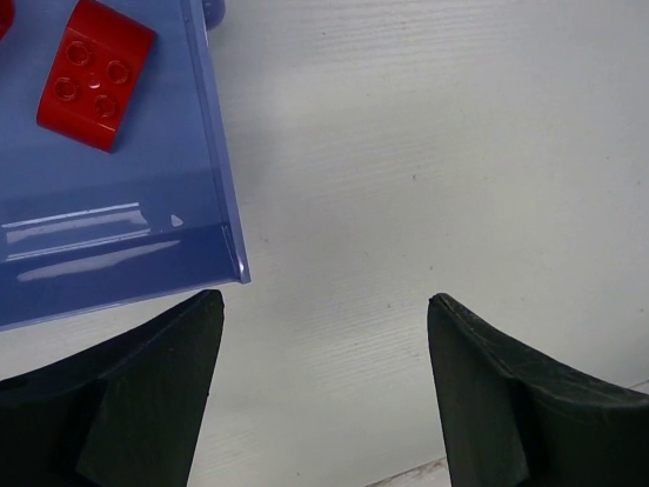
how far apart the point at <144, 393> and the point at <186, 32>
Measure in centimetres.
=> I'd say 18.7 cm.
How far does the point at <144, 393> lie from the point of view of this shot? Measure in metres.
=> 0.091 m from the camera.
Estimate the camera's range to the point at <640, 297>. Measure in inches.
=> I'd say 15.5 in.
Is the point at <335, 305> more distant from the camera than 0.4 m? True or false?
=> false
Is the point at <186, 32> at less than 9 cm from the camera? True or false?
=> false
